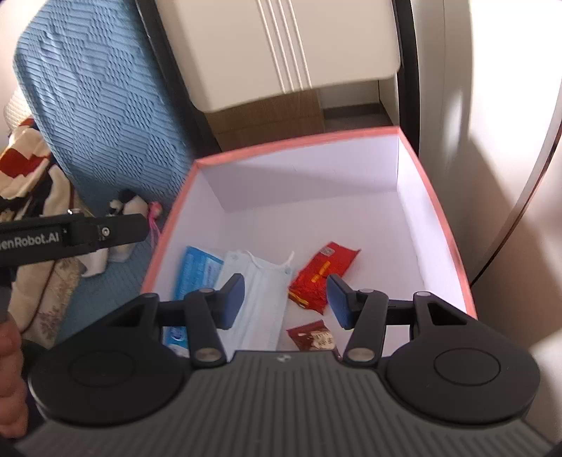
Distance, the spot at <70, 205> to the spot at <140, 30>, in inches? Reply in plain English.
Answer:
The straight-line distance between the spot at <70, 205> and the spot at <140, 30> is 16 in.
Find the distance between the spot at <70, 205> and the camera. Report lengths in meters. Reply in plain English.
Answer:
From the lens, the spot at <70, 205> is about 0.44 m away.
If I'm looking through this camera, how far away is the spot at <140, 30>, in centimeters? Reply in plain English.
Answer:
In camera coordinates, the spot at <140, 30> has a depth of 24 cm.
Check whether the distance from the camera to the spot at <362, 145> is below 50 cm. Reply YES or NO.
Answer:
YES
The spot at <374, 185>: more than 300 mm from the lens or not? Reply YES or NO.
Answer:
YES
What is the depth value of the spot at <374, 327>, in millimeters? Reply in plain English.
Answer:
Relative to the camera, the spot at <374, 327> sits at a depth of 68 mm.
